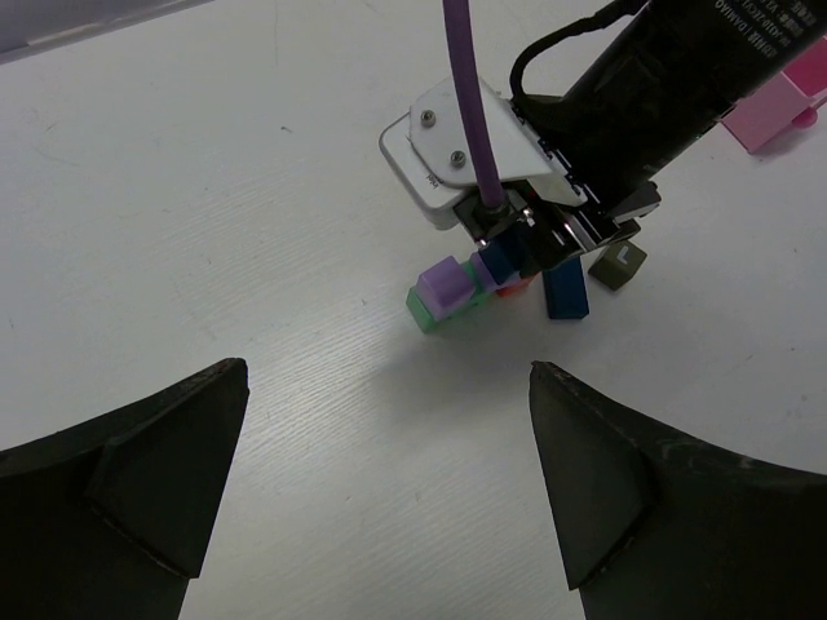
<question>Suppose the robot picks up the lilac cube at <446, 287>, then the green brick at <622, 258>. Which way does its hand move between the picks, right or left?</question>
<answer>Right.</answer>
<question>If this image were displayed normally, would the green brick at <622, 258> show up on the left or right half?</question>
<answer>Right.</answer>
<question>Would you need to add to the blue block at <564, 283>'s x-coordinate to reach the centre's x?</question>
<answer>No.</answer>
